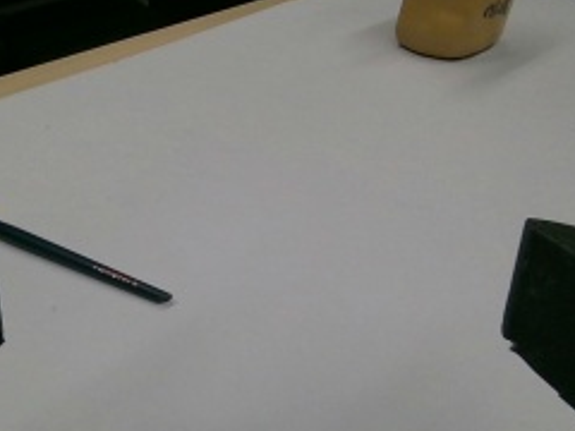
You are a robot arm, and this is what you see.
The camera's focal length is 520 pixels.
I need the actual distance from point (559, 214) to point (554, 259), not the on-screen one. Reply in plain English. The actual distance between point (559, 214) and point (554, 259) is close to 210 millimetres.
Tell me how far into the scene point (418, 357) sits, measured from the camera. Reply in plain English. The scene depth at point (418, 357) is 192 millimetres.
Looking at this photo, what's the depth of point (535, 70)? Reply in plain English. The photo places point (535, 70) at a depth of 397 millimetres.
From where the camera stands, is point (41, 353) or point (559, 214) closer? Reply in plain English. Looking at point (41, 353) and point (559, 214), what sits nearer the lens is point (41, 353).
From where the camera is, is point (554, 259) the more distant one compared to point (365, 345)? No
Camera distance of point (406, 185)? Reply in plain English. The scene depth at point (406, 185) is 279 millimetres.
